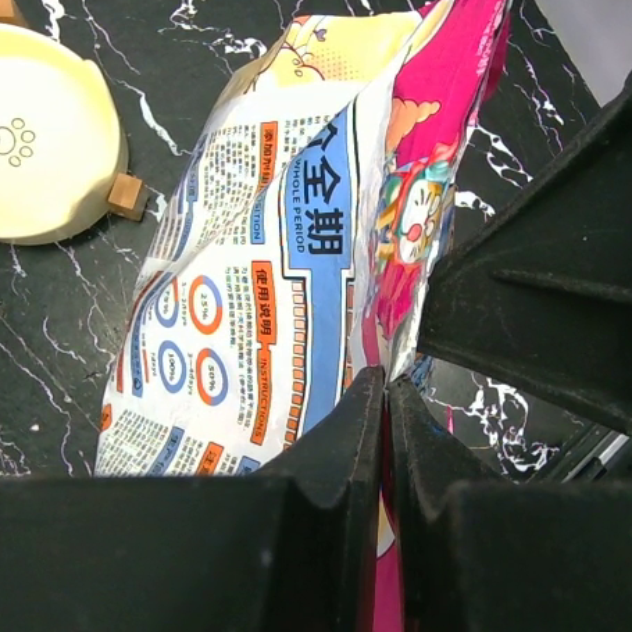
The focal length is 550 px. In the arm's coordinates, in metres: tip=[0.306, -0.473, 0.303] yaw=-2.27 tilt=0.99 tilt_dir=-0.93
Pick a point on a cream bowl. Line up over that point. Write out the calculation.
Cream bowl: at (21, 131)
Spot straight below the gripper: (385, 383)
Error right in the image ≈ -0.160 m
Error up in the image ≈ 0.149 m
Image right, in the arm's axes = (cos(yaw), sin(yaw)) = (cos(-2.27), sin(-2.27)) = (-0.644, -0.765)
Image up, in the arm's axes = (-sin(yaw), cos(yaw)) = (0.765, -0.644)
Move = error right · image right + error up · image up = -0.160 · (-0.644, -0.765) + 0.149 · (0.765, -0.644) = (0.217, 0.026) m
Goal = tip + move = (0.306, -0.473) + (0.217, 0.026) = (0.523, -0.447) m
Length of the move = √(0.217² + 0.026²) = 0.219 m
Lined up before the move (within 0.02 m)? 0.219 ≥ 0.02, so no
